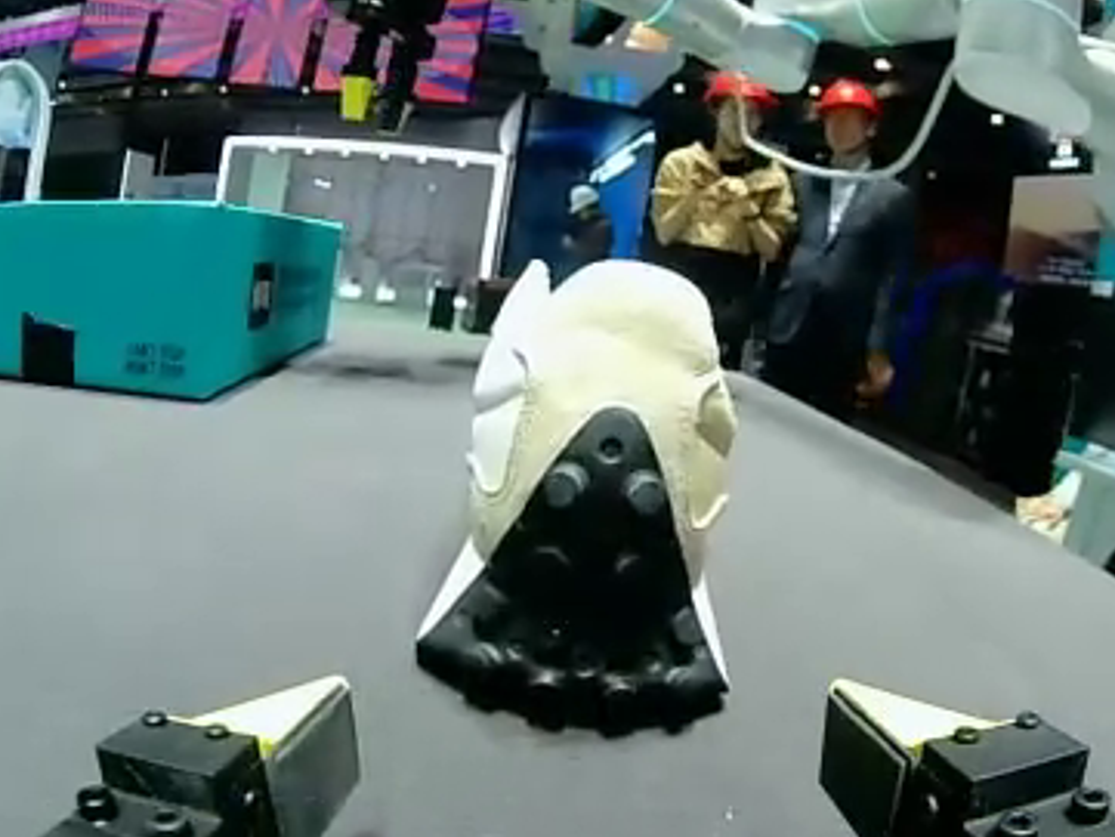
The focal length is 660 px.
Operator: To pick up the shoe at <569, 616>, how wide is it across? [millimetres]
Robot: 69 mm
